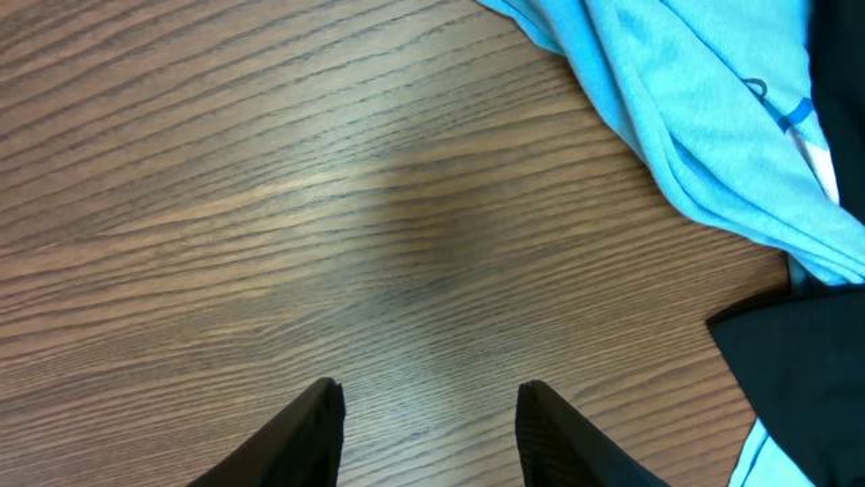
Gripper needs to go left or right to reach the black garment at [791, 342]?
For the black garment at [791, 342], it's right.
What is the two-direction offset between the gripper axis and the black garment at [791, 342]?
Shift 20.4 centimeters to the right and 8.3 centimeters down.
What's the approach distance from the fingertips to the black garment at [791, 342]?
Around 12.9 centimeters to go.
